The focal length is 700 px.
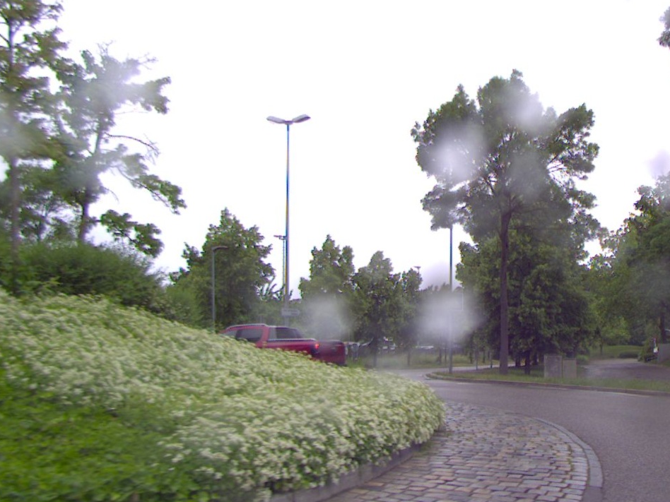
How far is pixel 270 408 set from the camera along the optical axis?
18.7ft

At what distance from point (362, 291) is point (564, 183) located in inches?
1399

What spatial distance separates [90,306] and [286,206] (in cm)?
2243

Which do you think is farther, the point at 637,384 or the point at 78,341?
the point at 637,384

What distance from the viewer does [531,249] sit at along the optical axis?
32327 mm

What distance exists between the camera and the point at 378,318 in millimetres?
58932

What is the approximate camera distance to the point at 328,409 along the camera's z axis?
6126 millimetres

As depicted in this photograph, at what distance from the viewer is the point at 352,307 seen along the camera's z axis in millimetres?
49841

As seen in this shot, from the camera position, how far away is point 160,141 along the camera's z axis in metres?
14.0

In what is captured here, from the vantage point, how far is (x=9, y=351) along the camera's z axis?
656 cm

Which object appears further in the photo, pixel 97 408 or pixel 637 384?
pixel 637 384

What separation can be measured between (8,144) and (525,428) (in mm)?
6970

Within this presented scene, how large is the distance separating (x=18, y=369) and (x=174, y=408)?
133 centimetres

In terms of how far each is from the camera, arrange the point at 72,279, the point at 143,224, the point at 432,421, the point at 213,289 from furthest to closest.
the point at 213,289 > the point at 143,224 > the point at 72,279 > the point at 432,421

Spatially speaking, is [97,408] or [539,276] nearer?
[97,408]

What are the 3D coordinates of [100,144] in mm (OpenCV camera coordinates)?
(-4250, -1869, 14355)

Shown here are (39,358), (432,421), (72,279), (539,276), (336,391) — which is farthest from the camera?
(539,276)

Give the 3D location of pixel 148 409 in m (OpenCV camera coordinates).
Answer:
(-1.44, 1.22, 5.82)

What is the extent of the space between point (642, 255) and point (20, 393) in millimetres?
23146

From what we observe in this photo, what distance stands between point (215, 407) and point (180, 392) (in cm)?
44

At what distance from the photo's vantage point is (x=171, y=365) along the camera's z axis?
720 centimetres

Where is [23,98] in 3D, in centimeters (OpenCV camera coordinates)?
(-359, -170, 934)

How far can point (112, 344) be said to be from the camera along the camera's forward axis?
22.3 ft
